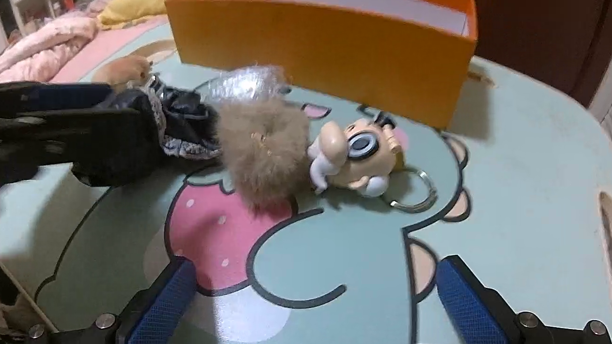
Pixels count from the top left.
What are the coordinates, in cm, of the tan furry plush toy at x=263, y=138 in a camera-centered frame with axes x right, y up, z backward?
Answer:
(-2.2, 1.6, -12.2)
